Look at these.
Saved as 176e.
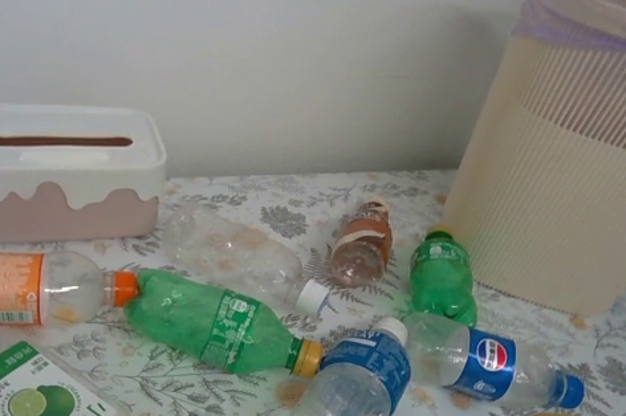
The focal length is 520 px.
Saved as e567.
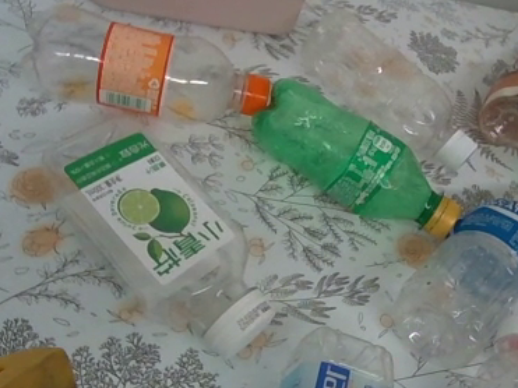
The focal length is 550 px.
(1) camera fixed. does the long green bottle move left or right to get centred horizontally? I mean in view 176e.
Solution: right
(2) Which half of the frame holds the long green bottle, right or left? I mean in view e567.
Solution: right
